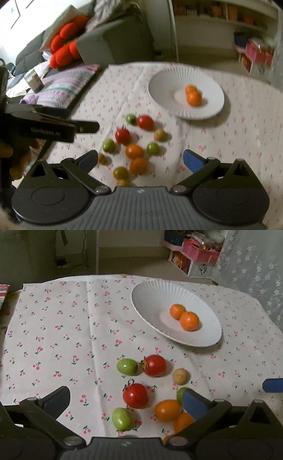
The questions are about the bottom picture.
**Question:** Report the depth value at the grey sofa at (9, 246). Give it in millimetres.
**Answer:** 290 millimetres.

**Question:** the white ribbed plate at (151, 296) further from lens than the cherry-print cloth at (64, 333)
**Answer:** Yes.

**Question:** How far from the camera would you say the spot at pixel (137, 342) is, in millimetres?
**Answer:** 340 millimetres.

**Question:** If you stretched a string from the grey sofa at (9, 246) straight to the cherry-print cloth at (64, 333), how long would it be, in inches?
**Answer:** 10.6 inches.

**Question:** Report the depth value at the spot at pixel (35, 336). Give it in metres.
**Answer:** 0.308 metres.

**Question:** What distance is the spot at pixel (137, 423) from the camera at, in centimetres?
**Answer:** 24.4 centimetres.

